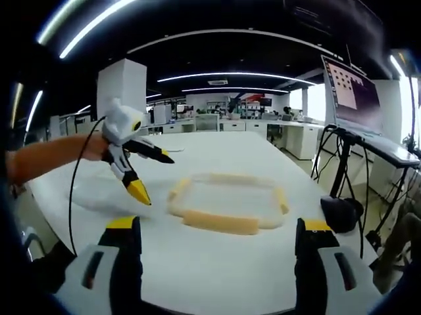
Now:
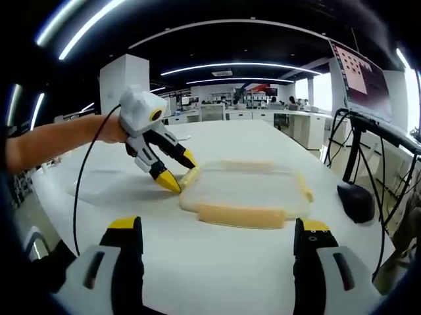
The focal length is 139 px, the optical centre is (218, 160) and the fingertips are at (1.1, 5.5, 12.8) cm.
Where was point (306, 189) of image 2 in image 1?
[282, 202]
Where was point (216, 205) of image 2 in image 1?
[202, 212]
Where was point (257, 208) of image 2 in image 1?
[239, 217]
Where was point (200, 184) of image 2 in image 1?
[189, 193]
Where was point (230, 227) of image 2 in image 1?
[213, 231]
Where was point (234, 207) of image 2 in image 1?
[219, 216]
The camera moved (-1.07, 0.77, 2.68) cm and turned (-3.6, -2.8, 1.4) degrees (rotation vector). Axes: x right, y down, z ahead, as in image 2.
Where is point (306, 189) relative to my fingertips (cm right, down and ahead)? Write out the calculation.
Match in image 1: (282, 202)
Lens distortion: too large to triangulate
Estimated depth ≈ 20.5 cm
Right of the camera ≈ 15.4 cm
Down from the camera ≈ 5.1 cm
From the fingertips = (right, down, depth) - fingertips = (15.4, 5.1, 20.5) - (1.1, 5.5, 12.8) = (14.3, -0.4, 7.7) cm
Would closing now pinch that exact spot? no
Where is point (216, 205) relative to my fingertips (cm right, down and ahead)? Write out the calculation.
Match in image 1: (202, 212)
Lens distortion: small
Without the rotation = (202, 212) rotated by (3.6, 2.8, -1.4) degrees = (210, 202)
Shift in x = 210 - 216 = -6 px, too small to triangulate
Estimated depth ≈ 18.6 cm
Right of the camera ≈ -0.2 cm
Down from the camera ≈ 6.4 cm
From the fingertips = (right, down, depth) - fingertips = (-0.2, 6.4, 18.6) - (1.1, 5.5, 12.8) = (-1.3, 0.9, 5.8) cm
Would closing now pinch that exact spot? no
